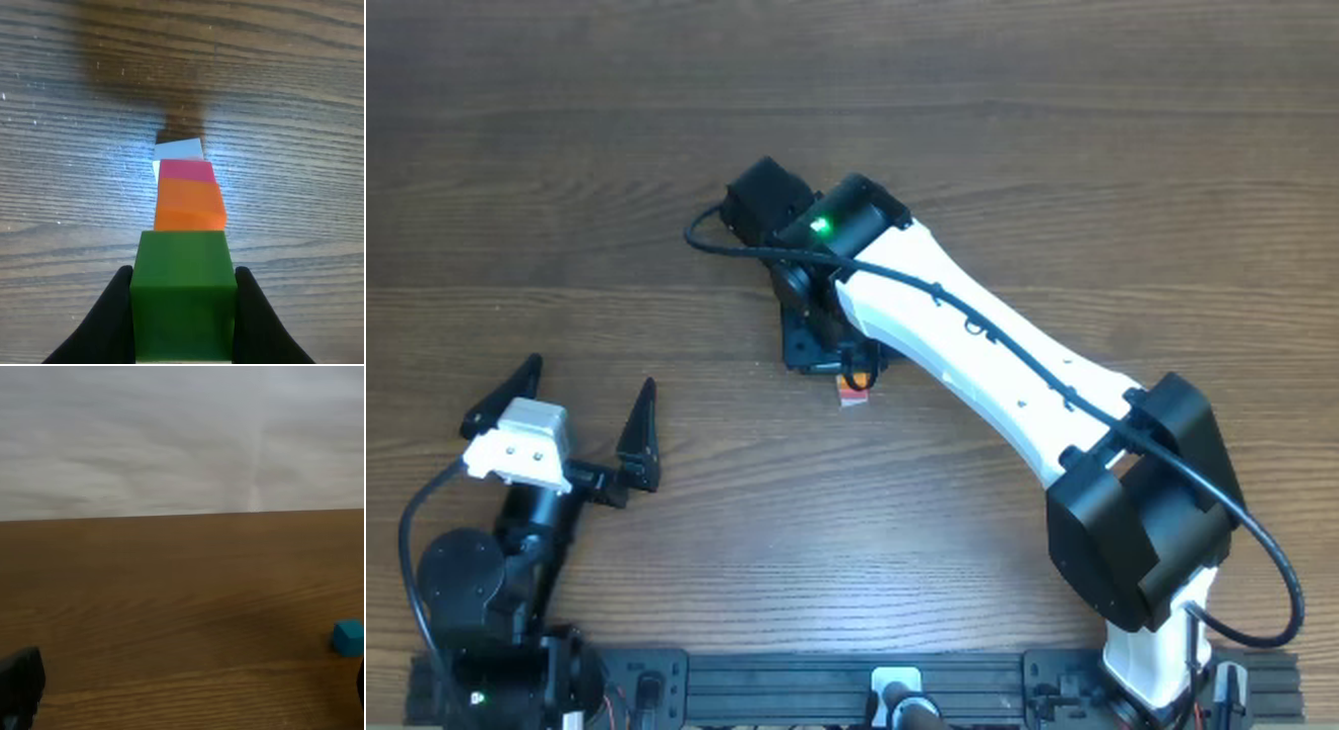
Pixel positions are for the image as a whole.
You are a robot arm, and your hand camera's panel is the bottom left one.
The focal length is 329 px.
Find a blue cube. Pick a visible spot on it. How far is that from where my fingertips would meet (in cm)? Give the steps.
Where the fingertips would meet: at (198, 670), depth ≈ 9.6 cm
Blue cube: at (349, 638), depth ≈ 33.5 cm
Ahead = object depth - fingertip depth = 33.5 - 9.6 = 23.9 cm
Right of the fingertips ≈ 15.6 cm
Down from the fingertips ≈ 5.6 cm
Straight-line distance = sqrt(ahead^2 + right^2 + down^2) = sqrt(23.9^2 + 15.6^2 + 5.6^2) = 29.1 cm
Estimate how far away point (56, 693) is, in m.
0.291
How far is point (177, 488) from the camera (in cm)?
63.4
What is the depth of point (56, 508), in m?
0.606
